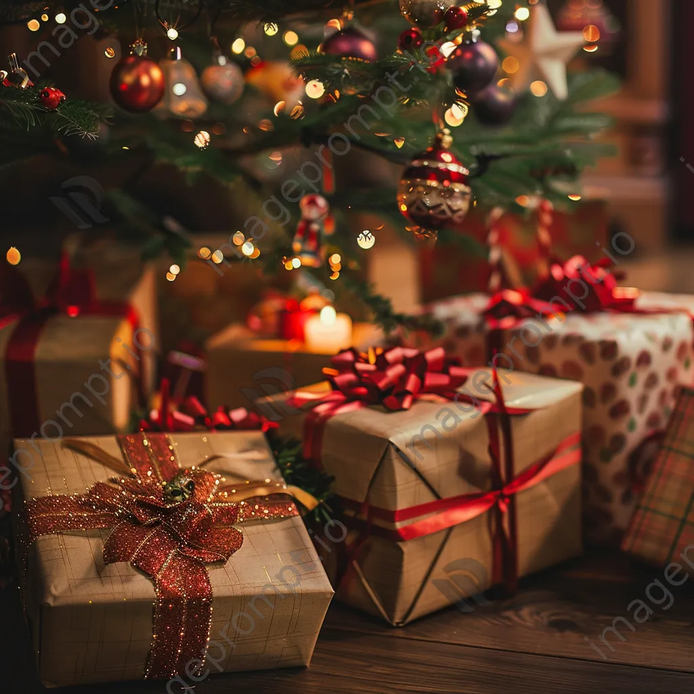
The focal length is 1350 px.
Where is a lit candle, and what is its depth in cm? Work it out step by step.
Pixel: (328, 331)
Endpoints: (306, 342), (351, 320)
Apparent span = sqrt((351 - 306)^2 + (342 - 320)^2) = 50 px
Actual span: about 5.1 cm
Depth = focal length * actual span / apparent span = 1350 * 5.1 / 50 = 137.7 cm
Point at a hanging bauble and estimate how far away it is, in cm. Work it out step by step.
Pixel: (435, 190)
Endpoints: (425, 237), (446, 131)
Apparent span = sqrt((446 - 425)^2 + (237 - 131)^2) = 108 px
Actual span: about 9.2 cm
Depth = focal length * actual span / apparent span = 1350 * 9.2 / 108 = 115.0 cm
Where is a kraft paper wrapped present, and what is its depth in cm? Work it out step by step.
Pixel: (440, 475)
Endpoints: (271, 398), (579, 525)
Apparent span = sqrt((579 - 271)^2 + (525 - 398)^2) = 333 px
Actual span: about 27.5 cm
Depth = focal length * actual span / apparent span = 1350 * 27.5 / 333 = 111.5 cm
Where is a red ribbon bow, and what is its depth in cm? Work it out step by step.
Pixel: (402, 393)
Endpoints: (337, 355), (516, 530)
Apparent span = sqrt((516 - 337)^2 + (530 - 355)^2) = 250 px
Actual span: about 21.0 cm
Depth = focal length * actual span / apparent span = 1350 * 21.0 / 250 = 113.4 cm
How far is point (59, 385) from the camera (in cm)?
125.2
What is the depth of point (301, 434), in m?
1.155
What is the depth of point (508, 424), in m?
1.116
